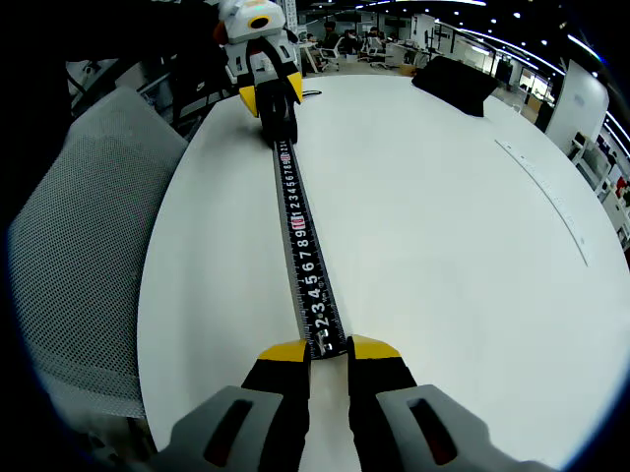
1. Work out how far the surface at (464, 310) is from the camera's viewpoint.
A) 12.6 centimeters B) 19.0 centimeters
A
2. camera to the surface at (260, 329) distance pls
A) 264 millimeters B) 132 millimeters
B
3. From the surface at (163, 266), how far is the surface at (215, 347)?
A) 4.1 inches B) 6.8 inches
A
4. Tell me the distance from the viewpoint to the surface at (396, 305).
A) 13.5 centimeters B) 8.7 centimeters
A
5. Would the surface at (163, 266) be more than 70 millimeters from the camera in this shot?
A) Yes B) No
A
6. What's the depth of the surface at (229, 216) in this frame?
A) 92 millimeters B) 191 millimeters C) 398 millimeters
B
